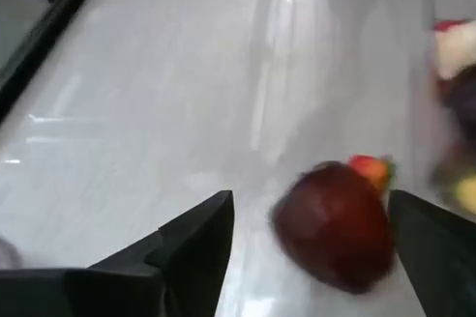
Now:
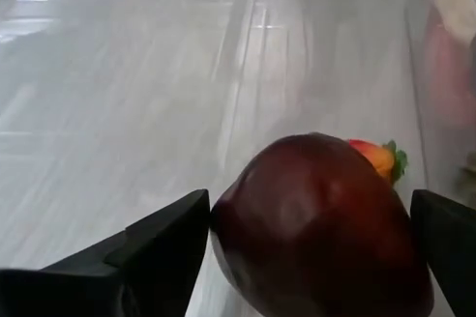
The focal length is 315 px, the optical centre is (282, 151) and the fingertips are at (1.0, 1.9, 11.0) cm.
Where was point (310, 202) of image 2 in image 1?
[323, 214]
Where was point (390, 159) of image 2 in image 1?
[384, 169]
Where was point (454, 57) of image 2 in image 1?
[440, 91]
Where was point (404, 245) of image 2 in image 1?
[381, 239]
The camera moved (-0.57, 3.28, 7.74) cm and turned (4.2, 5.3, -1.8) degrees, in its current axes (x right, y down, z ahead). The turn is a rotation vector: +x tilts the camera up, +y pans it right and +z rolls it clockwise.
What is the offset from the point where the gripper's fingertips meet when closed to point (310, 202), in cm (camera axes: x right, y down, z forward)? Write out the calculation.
Match in image 1: (323, 214)
Lens distortion: small
Without the rotation = (323, 214) rotated by (-4.2, -5.3, 1.8) degrees = (292, 239)
Shift in y = 239 - 202 = 37 px
Pixels from centre = 239 - 151 = 88 px
Depth = (focal length * move down - pixels from centre * move ahead) / shift = (315 * 3.28 - 88 * 7.74) / 37 = (1033.2 - 681.12) / 37 = 352.08 / 37 = 9.5 cm
Right of the camera = (x - centre x) * depth / focal length = (310 - 282) * 9.5 / 315 = 0.8 cm
Down from the camera = (y - centre y) * depth / focal length = (202 - 151) * 9.5 / 315 = 1.5 cm
Offset = (right, down, depth) - fingertips = (0.8, 1.5, 9.5) - (1.0, 1.9, 11.0) = (-0.2, -0.4, -1.5) cm
Between the fingers? yes
